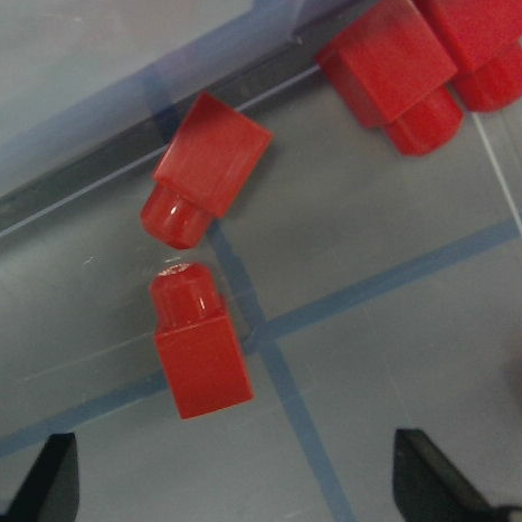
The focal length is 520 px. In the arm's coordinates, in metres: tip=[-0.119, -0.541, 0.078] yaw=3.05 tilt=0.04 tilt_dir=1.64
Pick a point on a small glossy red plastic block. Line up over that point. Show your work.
Small glossy red plastic block: at (200, 350)
Where the gripper would land: (223, 385)
Gap right in the image ≈ -0.008 m
Gap up in the image ≈ 0.014 m
Image right, in the arm's axes = (cos(yaw), sin(yaw)) = (cos(3.05), sin(3.05)) = (-0.996, 0.091)
Image up, in the arm's axes = (-sin(yaw), cos(yaw)) = (-0.091, -0.996)
Move = gap right × image right + gap up × image up = -0.008 × (-0.996, 0.091) + 0.014 × (-0.091, -0.996) = (0.007, -0.015) m
Target = tip + move = (-0.119, -0.541) + (0.007, -0.015) = (-0.112, -0.556) m
Length of the move = √(0.007² + (-0.015)²) = 0.017 m
Lined up before the move (within 0.02 m)? 0.017 < 0.02, so yes
